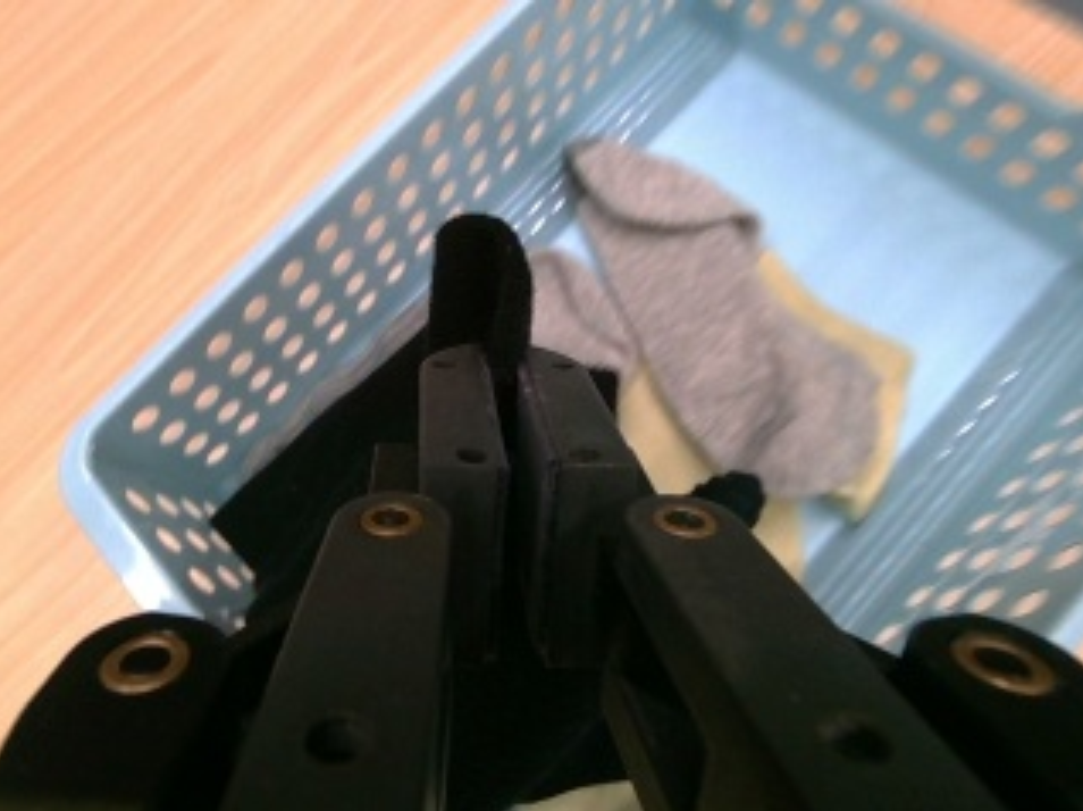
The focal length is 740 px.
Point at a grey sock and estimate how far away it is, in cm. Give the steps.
Position in the image: (767, 390)
Opposite edges: (585, 143), (841, 483)
Size in pixels = √((841 − 585)² + (483 − 143)²) = 426 px
True size ≈ 14.5 cm
Distance = focal length × true size ÷ size in pixels = 740 × 14.5 ÷ 426 = 25.2 cm
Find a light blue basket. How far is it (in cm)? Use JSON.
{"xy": [958, 202], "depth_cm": 26.8}
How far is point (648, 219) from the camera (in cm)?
26.4
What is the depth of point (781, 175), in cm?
28.1
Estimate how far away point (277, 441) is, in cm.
26.9
